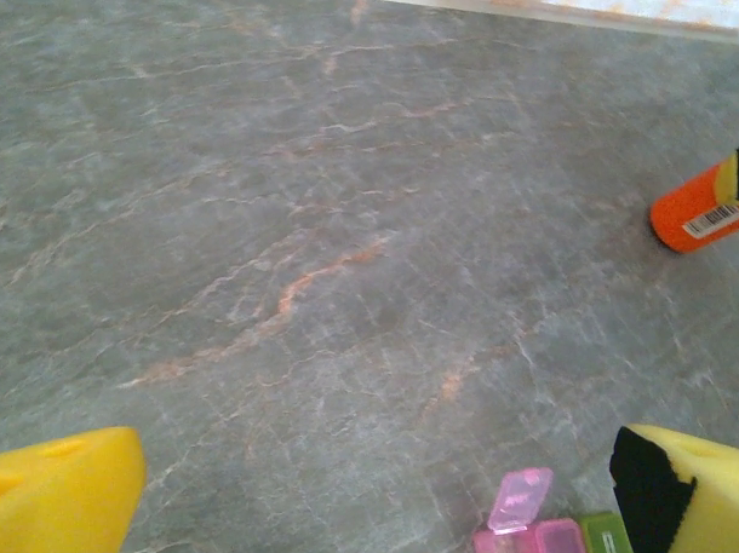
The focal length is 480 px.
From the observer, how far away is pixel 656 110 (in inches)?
18.70

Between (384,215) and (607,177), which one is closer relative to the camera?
(384,215)

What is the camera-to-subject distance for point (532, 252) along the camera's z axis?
356mm

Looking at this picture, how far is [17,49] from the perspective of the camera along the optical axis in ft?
0.999

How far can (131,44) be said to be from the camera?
1.086 feet

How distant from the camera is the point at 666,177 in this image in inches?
17.24

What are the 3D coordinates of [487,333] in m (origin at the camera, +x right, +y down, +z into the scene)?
(0.079, 0.038, 0.318)

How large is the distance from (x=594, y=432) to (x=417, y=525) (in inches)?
5.37

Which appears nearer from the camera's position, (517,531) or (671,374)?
(517,531)

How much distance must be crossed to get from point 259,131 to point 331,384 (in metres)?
0.182

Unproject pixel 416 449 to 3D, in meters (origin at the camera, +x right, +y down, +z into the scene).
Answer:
(0.027, 0.100, 0.274)

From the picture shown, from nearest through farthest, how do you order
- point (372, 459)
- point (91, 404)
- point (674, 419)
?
point (91, 404) < point (372, 459) < point (674, 419)

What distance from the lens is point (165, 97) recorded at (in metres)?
0.321

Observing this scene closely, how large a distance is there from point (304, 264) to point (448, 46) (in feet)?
0.852

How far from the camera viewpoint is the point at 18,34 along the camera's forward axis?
0.309 m

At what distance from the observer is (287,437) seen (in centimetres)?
25.7

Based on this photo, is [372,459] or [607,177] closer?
[372,459]

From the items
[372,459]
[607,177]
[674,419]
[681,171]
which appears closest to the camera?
[372,459]

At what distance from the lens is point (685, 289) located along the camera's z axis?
38.6cm

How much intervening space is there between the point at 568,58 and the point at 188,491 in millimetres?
492

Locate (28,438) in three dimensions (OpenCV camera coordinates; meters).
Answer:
(-0.162, 0.077, 0.225)

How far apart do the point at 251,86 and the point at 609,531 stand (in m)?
0.365

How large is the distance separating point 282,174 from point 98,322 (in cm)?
14.5
